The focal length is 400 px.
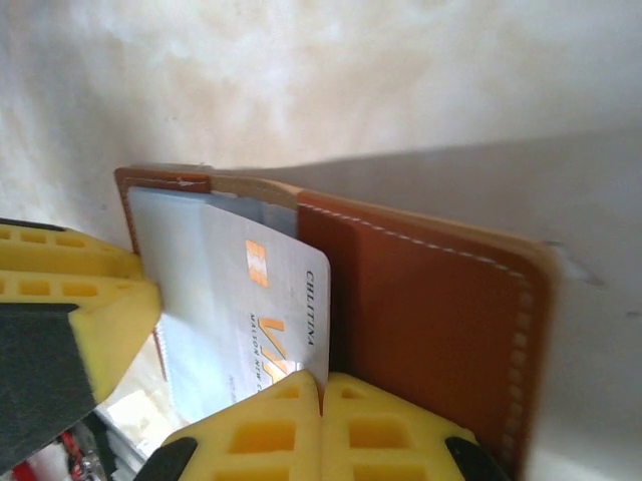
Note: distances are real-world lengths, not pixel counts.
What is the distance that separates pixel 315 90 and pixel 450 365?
0.07 metres

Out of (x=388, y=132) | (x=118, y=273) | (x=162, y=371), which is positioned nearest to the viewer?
(x=388, y=132)

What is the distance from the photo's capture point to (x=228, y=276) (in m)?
0.11

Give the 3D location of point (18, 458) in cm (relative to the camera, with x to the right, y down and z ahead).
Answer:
(-8.9, 6.3, 11.5)

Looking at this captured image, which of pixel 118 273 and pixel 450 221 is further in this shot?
pixel 118 273

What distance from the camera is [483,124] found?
0.07m

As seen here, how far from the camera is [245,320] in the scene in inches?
4.38

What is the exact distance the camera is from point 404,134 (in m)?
0.08

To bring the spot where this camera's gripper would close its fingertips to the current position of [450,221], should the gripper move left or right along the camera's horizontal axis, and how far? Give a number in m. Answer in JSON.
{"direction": "right", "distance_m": 0.026}

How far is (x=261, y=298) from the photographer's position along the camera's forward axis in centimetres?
10.2

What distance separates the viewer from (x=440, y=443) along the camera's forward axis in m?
0.06

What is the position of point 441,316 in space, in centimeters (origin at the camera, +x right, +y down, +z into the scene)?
(2.2, 1.3, 7.2)

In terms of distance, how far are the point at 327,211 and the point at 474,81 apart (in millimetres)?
38

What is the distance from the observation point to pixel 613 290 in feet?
0.22

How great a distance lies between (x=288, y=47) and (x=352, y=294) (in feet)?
0.19

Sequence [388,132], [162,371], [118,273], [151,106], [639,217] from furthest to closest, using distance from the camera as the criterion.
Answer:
[162,371]
[118,273]
[151,106]
[388,132]
[639,217]

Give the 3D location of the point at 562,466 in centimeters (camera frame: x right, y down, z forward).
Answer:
(5.2, 4.8, 8.4)

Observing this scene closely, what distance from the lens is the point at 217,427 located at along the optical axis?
2.63 inches

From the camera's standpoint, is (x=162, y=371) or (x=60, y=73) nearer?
(x=60, y=73)

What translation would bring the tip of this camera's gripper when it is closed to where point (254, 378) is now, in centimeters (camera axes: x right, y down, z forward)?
(-2.0, 0.4, 2.2)

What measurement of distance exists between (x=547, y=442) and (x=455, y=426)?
0.04 m

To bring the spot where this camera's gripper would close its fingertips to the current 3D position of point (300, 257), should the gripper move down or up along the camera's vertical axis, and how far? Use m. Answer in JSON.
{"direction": "up", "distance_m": 0.033}

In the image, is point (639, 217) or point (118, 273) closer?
point (639, 217)

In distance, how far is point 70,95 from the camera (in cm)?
16.4

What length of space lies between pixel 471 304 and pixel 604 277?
0.02 metres

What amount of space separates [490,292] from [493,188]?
0.02m

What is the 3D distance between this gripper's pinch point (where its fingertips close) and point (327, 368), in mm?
10
